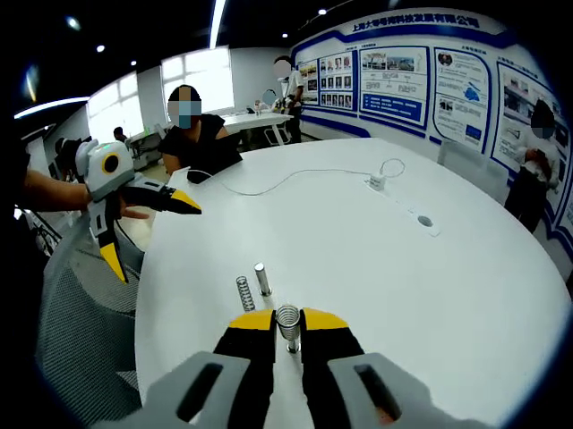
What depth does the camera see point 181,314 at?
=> 8.4 inches.
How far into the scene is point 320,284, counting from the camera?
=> 10.0 inches.
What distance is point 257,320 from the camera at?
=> 3.3 inches.
